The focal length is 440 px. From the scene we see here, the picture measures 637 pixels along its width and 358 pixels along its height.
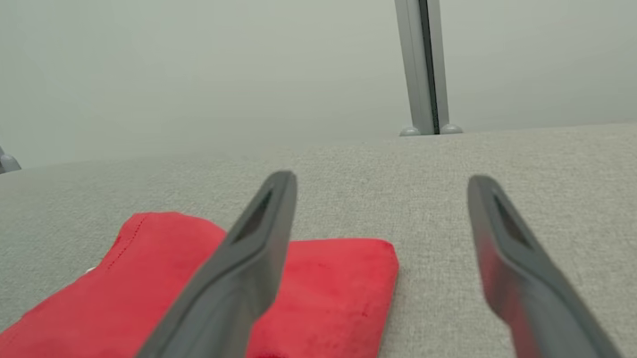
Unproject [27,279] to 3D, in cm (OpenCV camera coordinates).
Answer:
(-21.9, 7.6, 36.3)

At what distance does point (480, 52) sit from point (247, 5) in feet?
1.245

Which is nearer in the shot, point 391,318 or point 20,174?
point 391,318

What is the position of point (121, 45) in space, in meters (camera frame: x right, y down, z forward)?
(-0.356, -0.245, 0.842)

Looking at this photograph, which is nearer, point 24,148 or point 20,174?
point 20,174

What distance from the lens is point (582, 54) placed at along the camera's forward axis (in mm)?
580

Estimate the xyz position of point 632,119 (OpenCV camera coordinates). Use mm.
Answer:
(484, -93, 602)

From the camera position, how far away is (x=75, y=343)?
23.4cm

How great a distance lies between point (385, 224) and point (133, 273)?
0.530ft

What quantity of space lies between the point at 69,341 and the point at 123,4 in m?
0.709

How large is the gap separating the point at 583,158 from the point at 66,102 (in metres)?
0.978

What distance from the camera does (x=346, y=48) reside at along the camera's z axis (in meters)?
0.700

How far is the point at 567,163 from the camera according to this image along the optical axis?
326mm

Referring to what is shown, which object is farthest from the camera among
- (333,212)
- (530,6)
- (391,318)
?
(530,6)

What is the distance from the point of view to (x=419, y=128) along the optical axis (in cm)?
73.7

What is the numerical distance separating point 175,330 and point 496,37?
0.659 m

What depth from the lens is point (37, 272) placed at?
0.368m

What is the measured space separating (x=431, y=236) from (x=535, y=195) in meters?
0.086

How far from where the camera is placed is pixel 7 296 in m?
0.350

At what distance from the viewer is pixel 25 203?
512 mm

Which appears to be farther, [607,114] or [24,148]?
[24,148]

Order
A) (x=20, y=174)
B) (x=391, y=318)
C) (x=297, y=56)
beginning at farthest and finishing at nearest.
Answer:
(x=297, y=56) → (x=20, y=174) → (x=391, y=318)

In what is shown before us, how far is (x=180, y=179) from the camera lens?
0.471 m
